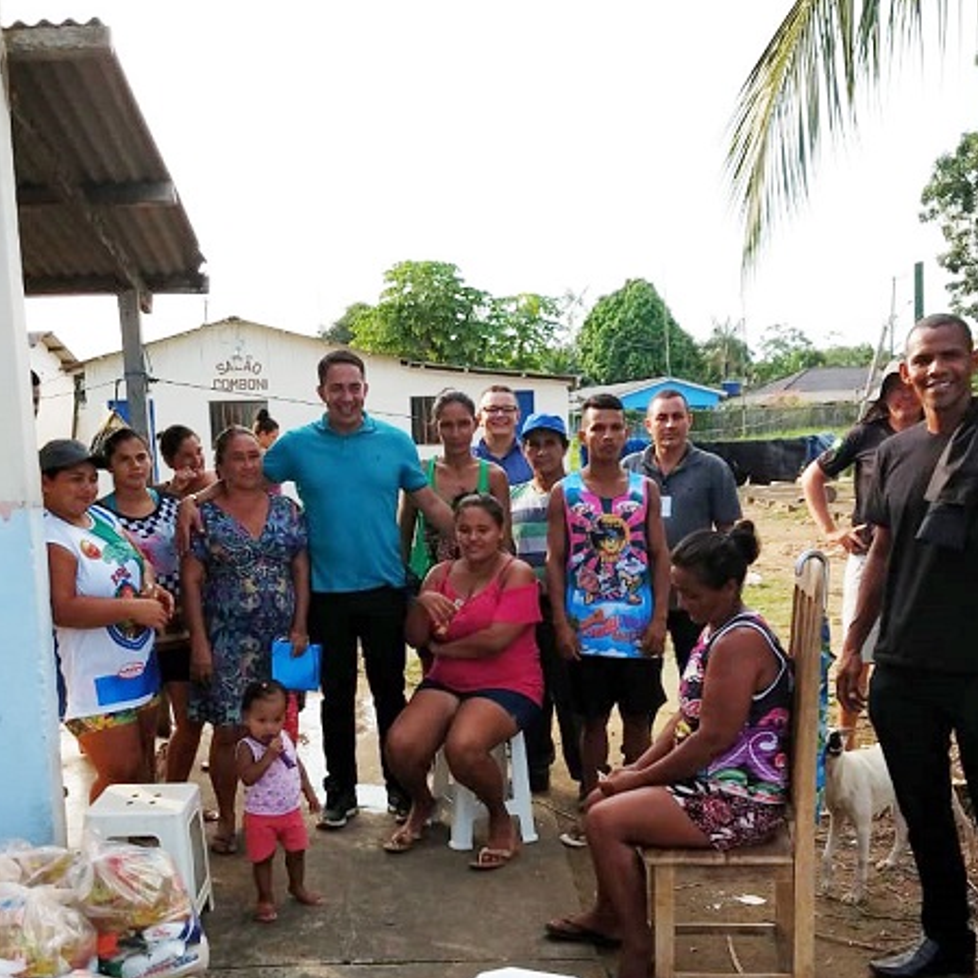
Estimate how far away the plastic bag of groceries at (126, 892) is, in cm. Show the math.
Edge pixels: (73, 890), (187, 890)
Physical span ≈ 32.2 cm
Span in the image = 187 − 73 = 114 px
Focal length ≈ 1120 px
Distance = focal length × physical span ÷ span in the image = 1120 × 32.2 ÷ 114 = 316.4 cm
